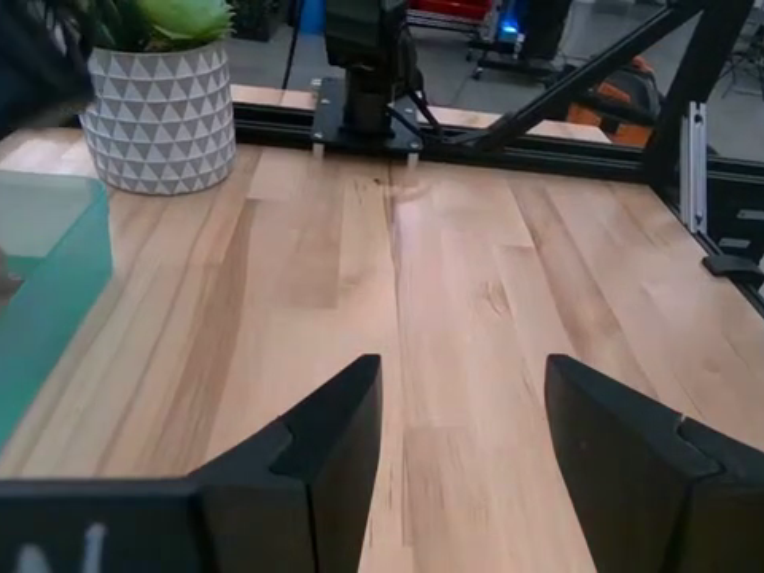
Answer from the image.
Give the straight-line distance between the teal bin at <45, 222> and the tool tip. Answer in centimeters. Round it. Reply in plain English.

Close to 38 cm.

